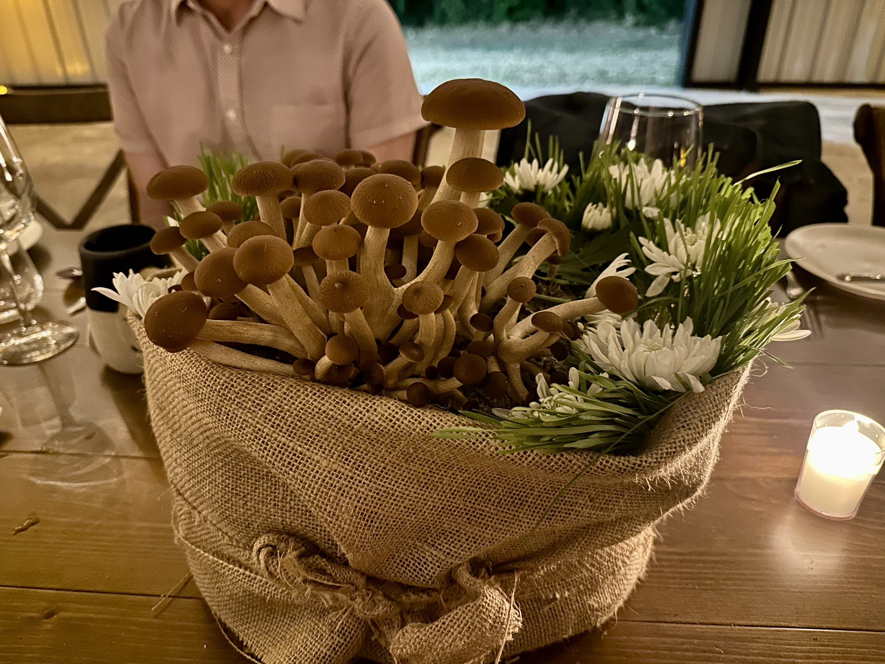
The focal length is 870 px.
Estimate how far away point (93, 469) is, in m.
0.595
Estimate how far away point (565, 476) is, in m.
0.409
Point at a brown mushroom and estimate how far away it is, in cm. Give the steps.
Pixel: (273, 276)
Opposite edges: (250, 238), (320, 357)
Apparent span = √((320 - 250)² + (357 - 238)²) = 138 px
Physical span ≈ 6.4 cm
Distance = focal length · physical span / apparent span = 870 · 6.4 / 138 = 40.3 cm
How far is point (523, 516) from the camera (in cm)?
43.3
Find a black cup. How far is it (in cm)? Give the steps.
Pixel: (115, 259)
Opposite edges: (84, 289), (149, 226)
Apparent span = √((149 - 84)² + (289 - 226)²) = 91 px
Physical span ≈ 6.7 cm
Distance = focal length · physical span / apparent span = 870 · 6.7 / 91 = 64.1 cm
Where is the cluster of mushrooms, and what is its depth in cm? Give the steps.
Pixel: (378, 270)
Opposite edges: (151, 245), (633, 288)
Apparent span = √((633 - 151)² + (288 - 245)²) = 484 px
Physical span ≈ 24.9 cm
Distance = focal length · physical span / apparent span = 870 · 24.9 / 484 = 44.8 cm
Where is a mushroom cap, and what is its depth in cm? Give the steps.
Pixel: (473, 105)
Opposite edges: (423, 104), (525, 108)
Apparent span = √((525 - 423)² + (108 - 104)²) = 102 px
Physical span ≈ 4.9 cm
Distance = focal length · physical span / apparent span = 870 · 4.9 / 102 = 41.8 cm
